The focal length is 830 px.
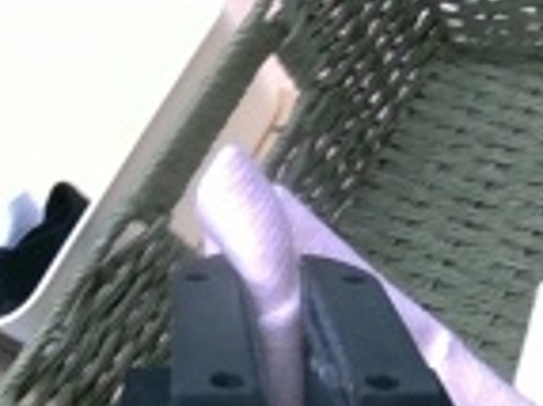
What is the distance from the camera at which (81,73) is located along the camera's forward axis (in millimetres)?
536

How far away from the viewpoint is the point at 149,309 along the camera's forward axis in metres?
0.30

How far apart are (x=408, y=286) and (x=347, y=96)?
0.08m

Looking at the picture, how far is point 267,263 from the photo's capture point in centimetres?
9.8

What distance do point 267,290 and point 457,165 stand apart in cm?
28.4

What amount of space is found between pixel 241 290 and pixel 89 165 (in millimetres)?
407

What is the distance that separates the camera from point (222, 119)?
303 mm

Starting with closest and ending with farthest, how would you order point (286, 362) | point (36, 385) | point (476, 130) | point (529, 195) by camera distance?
point (286, 362) < point (36, 385) < point (529, 195) < point (476, 130)

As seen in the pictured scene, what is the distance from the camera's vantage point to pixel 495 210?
347 mm

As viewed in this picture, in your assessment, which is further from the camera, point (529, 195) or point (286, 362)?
point (529, 195)

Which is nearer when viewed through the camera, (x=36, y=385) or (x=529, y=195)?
(x=36, y=385)

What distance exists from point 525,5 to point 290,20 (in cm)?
10.9

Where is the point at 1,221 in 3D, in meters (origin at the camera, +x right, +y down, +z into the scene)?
(-0.131, 0.009, 0.392)

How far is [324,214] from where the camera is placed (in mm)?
367

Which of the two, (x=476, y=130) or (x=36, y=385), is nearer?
(x=36, y=385)

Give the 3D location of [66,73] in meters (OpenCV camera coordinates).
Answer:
(-0.136, -0.085, 0.544)

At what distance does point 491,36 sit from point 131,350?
221 mm

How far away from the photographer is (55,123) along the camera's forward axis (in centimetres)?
52.3

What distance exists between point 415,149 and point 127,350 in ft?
0.54

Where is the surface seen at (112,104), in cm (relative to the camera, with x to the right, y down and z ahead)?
(-9.8, -6.0, 50.5)

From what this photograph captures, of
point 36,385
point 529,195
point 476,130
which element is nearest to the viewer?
point 36,385

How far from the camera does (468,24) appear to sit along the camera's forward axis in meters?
0.39

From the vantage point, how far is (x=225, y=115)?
30.4 cm
